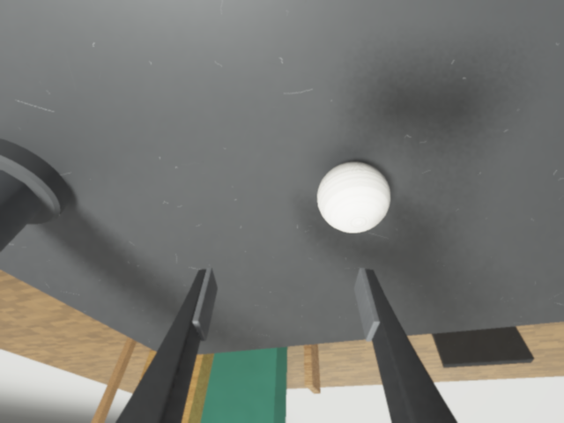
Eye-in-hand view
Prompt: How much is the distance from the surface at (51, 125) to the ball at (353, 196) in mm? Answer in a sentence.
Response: Taking depth into account, the surface at (51, 125) and the ball at (353, 196) are 242 mm apart.

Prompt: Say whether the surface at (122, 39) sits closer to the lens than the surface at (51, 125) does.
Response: yes

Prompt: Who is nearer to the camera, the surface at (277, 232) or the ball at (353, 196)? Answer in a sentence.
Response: Of the ball at (353, 196) and the surface at (277, 232), the one nearer the lens is the ball at (353, 196).

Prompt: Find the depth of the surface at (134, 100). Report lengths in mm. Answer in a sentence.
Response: Relative to the camera, the surface at (134, 100) sits at a depth of 196 mm.

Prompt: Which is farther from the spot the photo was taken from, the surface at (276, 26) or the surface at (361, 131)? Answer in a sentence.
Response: Ranking the surface at (276, 26) and the surface at (361, 131) by depth, the farther comes out as the surface at (361, 131).

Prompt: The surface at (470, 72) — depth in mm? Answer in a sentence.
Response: Measured from the camera, the surface at (470, 72) is 175 mm away.

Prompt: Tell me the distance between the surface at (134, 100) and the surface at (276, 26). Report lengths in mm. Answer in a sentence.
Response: From the surface at (134, 100) to the surface at (276, 26) it is 114 mm.

